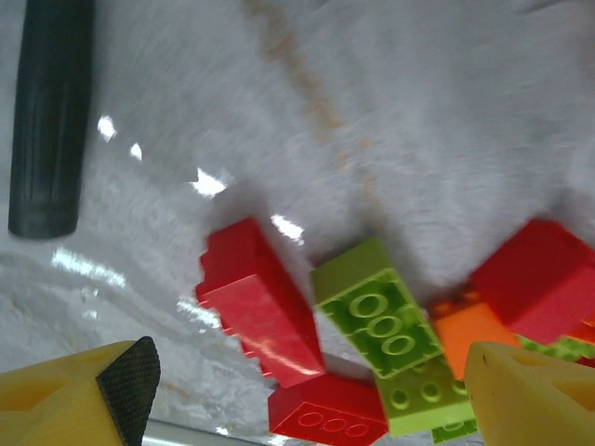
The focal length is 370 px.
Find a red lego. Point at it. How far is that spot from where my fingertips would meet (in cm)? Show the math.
Where the fingertips would meet: pixel (307, 360), depth ≈ 9.3 cm
Red lego: pixel (246, 285), depth ≈ 11.4 cm
Ahead = object depth - fingertip depth = 11.4 - 9.3 = 2.1 cm
Right of the fingertips ≈ -1.9 cm
Down from the fingertips ≈ -1.6 cm
Total distance = √(ahead² + right² + down²) = √(2.1² + (-1.9)² + (-1.6)²) = 3.3 cm
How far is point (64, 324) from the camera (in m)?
0.15
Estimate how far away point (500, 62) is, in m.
0.12
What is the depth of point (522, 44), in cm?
11.4
